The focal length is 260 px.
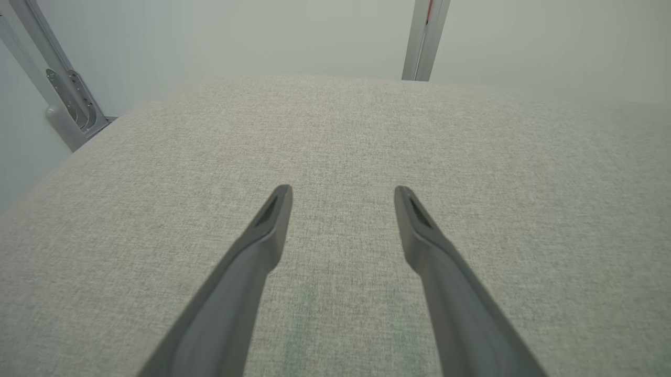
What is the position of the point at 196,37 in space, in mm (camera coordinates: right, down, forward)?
(-360, -361, 649)

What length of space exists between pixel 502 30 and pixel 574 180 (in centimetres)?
53.5

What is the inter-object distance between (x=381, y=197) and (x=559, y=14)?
685mm

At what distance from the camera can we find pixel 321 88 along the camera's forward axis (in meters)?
0.335

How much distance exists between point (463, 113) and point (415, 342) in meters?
0.241

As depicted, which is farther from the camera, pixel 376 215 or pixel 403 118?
pixel 403 118

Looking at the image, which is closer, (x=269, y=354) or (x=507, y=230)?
(x=269, y=354)

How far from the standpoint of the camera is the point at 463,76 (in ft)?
2.139

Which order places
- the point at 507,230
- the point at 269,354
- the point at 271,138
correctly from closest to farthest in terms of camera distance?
the point at 269,354 → the point at 507,230 → the point at 271,138

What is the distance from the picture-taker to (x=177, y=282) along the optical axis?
14.5 centimetres

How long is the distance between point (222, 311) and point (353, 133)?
207mm

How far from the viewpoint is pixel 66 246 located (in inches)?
6.38

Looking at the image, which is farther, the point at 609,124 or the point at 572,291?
the point at 609,124

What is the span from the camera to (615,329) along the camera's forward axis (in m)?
0.129

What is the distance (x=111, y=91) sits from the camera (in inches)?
30.09

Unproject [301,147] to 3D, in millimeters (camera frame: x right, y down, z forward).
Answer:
(-32, -27, 233)

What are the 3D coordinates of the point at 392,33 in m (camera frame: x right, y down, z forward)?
(0.134, -0.343, 0.607)

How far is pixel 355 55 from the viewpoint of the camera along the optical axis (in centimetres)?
64.6

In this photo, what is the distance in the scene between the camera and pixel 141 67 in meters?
0.712

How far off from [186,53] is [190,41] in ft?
0.114

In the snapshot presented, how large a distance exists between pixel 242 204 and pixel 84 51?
35.64 inches

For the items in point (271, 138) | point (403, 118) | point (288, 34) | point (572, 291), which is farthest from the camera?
point (288, 34)

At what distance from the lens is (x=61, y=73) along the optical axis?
714mm
